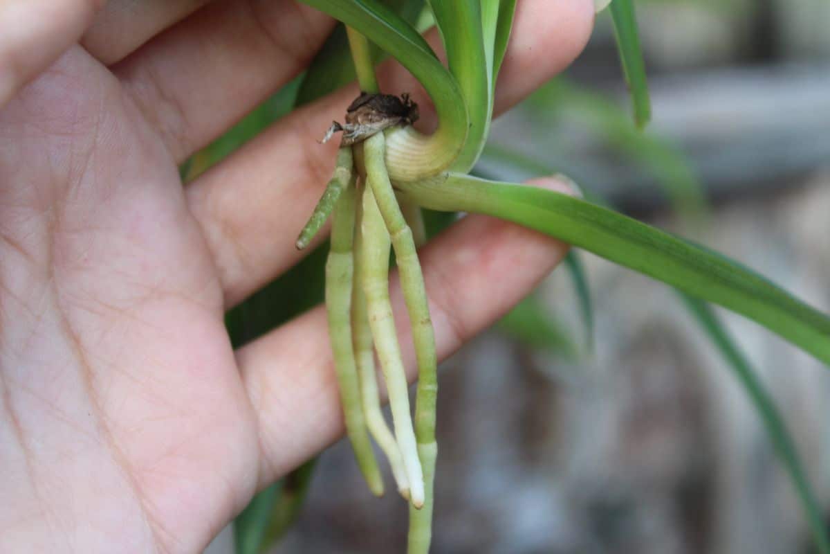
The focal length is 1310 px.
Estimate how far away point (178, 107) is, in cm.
21.5
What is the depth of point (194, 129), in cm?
21.8
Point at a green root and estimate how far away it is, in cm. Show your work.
Position in the image: (345, 336)
Opposite edges: (348, 183), (373, 492)
Size in pixels = √((373 − 348)² + (492 − 183)²) = 310 px
Physical size ≈ 4.8 cm
Depth = focal length × physical size / size in pixels = 1310 × 4.8 / 310 = 20.3 cm
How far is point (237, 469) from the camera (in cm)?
21.4
